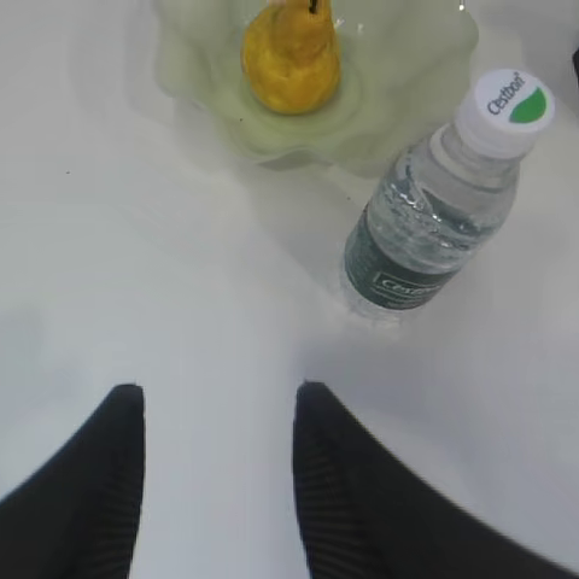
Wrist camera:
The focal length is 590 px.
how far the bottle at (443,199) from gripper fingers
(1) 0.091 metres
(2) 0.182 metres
(2)
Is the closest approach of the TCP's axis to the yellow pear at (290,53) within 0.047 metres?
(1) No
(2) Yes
(1)
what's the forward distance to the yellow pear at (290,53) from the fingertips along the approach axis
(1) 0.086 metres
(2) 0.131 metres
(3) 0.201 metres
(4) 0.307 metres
(4)
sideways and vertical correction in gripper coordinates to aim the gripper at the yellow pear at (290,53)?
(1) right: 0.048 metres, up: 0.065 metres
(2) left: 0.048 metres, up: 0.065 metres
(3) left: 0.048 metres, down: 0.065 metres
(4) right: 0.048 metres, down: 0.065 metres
(1)
